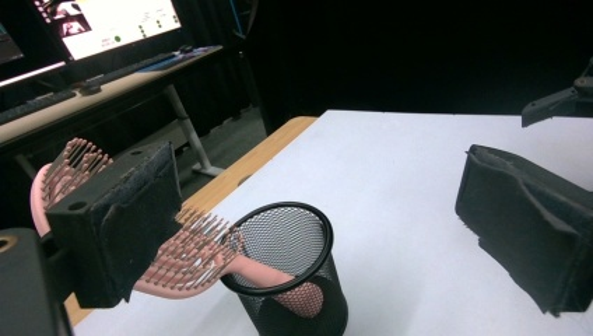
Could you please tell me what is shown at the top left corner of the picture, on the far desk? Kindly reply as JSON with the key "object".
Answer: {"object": "computer monitor"}
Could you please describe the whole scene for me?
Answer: A robot gripper's dark fingers frame a white tabletop, where a pink hairbrush rests with its handle in a black mesh cup. Behind it to the left is a desk with a lit monitor and a keyboard. The rest of the background is mostly dark.
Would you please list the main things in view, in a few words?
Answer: Hairbrush, mesh cup, gripper fingers, tables, monitor, keyboard.
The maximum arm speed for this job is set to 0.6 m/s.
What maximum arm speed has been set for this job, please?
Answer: 0.6 m/s
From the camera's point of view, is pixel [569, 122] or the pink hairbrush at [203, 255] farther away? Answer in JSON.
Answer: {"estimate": "pixel [569, 122]"}
